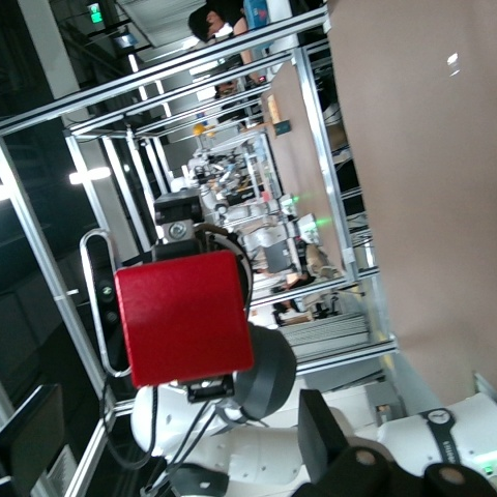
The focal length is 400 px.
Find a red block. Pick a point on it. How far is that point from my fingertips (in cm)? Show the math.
Where the fingertips would meet: pixel (183, 396), depth ≈ 16.4 cm
Red block: pixel (182, 313), depth ≈ 16.3 cm
Ahead = object depth − fingertip depth = 16.3 − 16.4 = -0.1 cm
Right of the fingertips ≈ 0.0 cm
Down from the fingertips ≈ -3.4 cm
Total distance = √(ahead² + right² + down²) = √((-0.1)² + 0.0² + (-3.4)²) = 3.4 cm
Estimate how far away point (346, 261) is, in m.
2.177
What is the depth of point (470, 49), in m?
0.589
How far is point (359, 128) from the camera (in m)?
1.210
